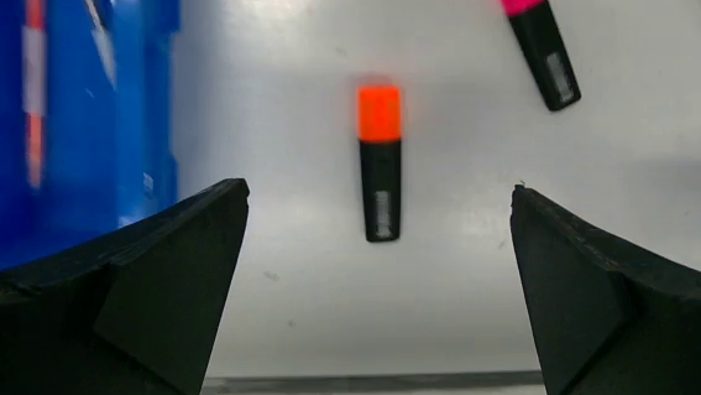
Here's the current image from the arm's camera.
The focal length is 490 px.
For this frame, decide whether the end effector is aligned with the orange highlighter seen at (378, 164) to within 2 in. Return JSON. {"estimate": false}
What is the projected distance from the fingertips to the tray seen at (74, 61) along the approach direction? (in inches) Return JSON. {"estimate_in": 5.1}
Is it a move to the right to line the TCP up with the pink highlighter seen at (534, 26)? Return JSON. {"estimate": true}
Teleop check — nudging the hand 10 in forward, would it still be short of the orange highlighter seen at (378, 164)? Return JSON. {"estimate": false}
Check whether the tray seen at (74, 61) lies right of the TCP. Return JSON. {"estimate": false}
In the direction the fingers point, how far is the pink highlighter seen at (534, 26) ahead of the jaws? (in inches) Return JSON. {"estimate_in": 6.4}
